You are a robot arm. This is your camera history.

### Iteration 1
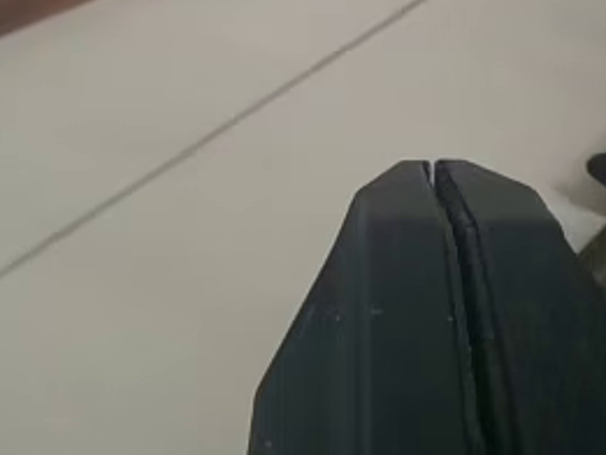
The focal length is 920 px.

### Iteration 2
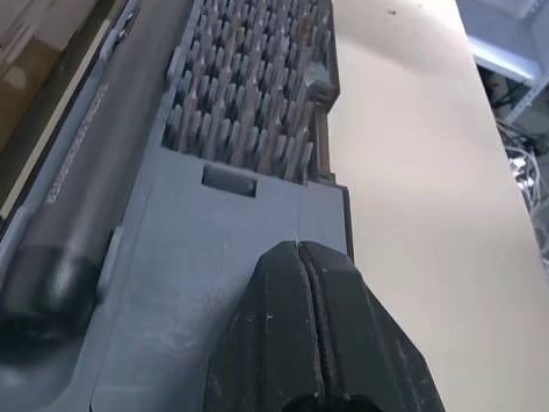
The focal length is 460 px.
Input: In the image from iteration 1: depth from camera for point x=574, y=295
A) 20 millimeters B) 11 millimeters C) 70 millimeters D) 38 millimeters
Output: C
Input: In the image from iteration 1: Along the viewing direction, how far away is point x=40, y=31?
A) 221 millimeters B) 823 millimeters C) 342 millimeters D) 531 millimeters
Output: C
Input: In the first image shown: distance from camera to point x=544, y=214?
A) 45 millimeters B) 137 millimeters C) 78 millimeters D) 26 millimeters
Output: C
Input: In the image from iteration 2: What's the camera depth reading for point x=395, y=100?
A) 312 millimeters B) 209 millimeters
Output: B
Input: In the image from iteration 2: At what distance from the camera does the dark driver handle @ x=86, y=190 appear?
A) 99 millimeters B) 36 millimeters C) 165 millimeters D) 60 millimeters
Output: A
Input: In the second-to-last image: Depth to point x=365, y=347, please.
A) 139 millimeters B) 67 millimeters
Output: B
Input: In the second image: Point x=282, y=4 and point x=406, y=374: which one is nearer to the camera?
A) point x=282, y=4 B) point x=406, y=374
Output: B
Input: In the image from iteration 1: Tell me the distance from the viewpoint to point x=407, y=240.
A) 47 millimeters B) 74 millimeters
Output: B
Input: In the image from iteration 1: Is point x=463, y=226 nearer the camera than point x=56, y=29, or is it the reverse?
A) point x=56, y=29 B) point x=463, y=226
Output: B
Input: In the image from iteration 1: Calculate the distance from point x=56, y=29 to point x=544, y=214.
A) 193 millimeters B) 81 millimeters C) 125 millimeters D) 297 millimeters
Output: D
